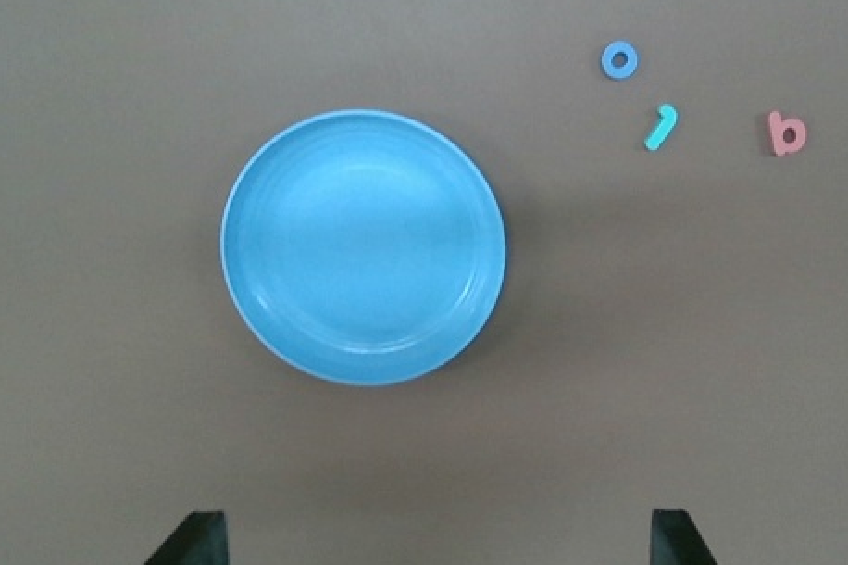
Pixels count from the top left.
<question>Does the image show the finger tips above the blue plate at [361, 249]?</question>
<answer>No.</answer>
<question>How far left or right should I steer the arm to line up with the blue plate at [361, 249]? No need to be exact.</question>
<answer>My estimate is 8 centimetres to the left.</answer>
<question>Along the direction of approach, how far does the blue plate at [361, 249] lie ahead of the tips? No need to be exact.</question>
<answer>36 centimetres forward.</answer>
